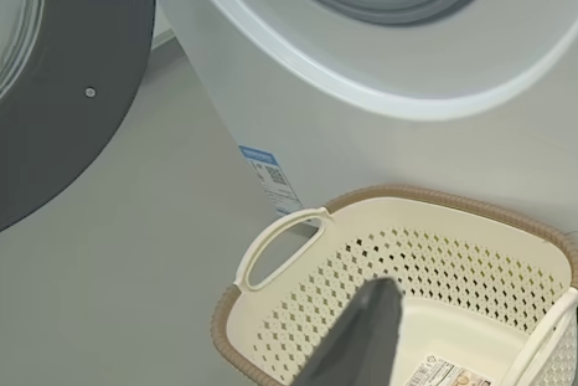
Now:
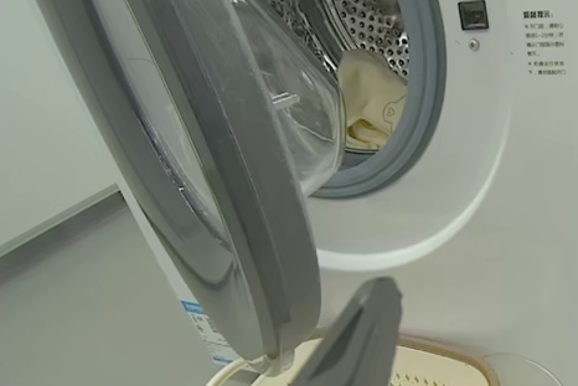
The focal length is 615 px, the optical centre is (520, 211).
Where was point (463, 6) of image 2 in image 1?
out of view
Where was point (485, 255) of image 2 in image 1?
[577, 106]
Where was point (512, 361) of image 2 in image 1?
out of view
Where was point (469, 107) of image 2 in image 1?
out of view
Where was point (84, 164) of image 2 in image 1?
out of view
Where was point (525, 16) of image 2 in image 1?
out of view
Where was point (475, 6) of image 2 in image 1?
out of view
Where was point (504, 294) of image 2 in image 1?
out of view
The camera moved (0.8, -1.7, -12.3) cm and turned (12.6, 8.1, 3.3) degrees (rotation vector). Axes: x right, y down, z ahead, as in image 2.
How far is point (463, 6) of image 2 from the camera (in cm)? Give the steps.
Same point in image 1: out of view, so can't triangulate
Depth by eye ~ 46.1 cm
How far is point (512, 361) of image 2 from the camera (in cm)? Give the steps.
Same point in image 1: out of view, so can't triangulate
Depth by eye ~ 62.5 cm
